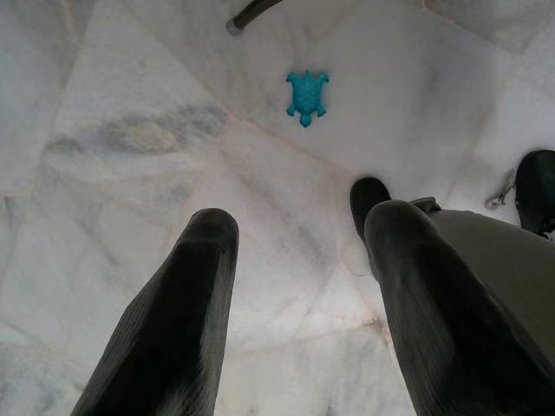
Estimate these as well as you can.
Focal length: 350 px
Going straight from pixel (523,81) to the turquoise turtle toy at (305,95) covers 34.9 cm.
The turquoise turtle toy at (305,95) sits 58.9 cm from the camera.
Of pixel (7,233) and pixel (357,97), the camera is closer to pixel (357,97).
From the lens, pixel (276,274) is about 66.3 cm away.
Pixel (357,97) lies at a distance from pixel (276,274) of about 34.8 cm.
